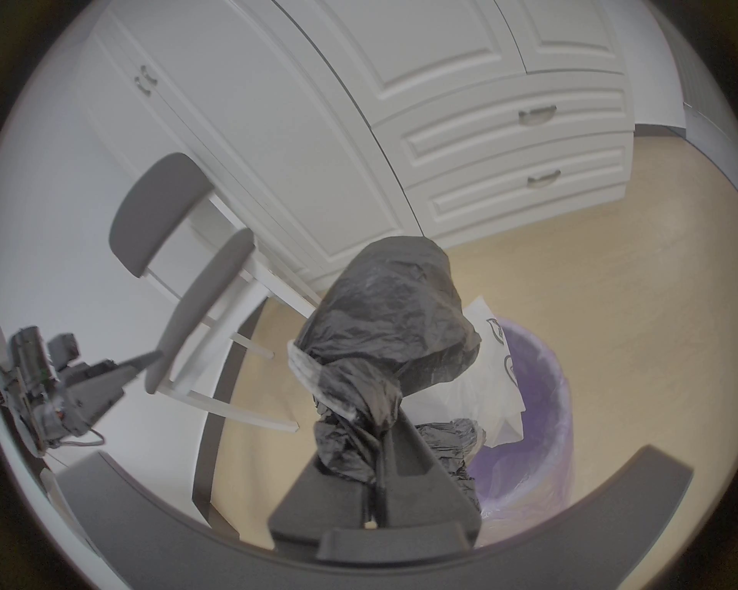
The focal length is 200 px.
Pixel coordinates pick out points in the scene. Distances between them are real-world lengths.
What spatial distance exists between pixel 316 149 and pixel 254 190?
0.237 m

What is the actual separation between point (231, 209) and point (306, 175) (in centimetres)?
30.9

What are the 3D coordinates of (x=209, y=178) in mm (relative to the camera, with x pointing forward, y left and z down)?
(462, 502, -369)

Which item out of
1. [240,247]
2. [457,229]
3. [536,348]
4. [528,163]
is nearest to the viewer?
[536,348]

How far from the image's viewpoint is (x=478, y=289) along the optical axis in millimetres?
513

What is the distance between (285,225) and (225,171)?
0.839ft

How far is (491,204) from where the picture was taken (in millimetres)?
492

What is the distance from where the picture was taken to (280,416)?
0.591 meters

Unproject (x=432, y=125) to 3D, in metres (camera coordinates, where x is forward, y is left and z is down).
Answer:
(0.355, -0.145, -0.387)

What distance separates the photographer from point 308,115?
1.161 ft

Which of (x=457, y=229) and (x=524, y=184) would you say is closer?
(x=524, y=184)

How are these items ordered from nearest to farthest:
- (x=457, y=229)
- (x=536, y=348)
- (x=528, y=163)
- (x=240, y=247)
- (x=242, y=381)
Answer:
(x=536, y=348), (x=240, y=247), (x=528, y=163), (x=457, y=229), (x=242, y=381)

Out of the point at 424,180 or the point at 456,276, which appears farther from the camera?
the point at 456,276

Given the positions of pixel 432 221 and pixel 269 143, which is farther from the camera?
pixel 432 221

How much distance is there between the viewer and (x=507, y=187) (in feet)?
1.452

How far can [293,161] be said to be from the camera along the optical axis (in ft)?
1.460

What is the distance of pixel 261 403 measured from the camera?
67.2 cm

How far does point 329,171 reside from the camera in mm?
470

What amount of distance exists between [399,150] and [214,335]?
0.562 meters

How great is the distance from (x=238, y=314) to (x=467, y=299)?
54.5 cm

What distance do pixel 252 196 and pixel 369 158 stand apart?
376 mm

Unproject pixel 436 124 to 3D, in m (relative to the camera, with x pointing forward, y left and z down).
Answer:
(0.352, -0.154, -0.388)

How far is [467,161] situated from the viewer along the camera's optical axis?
411mm
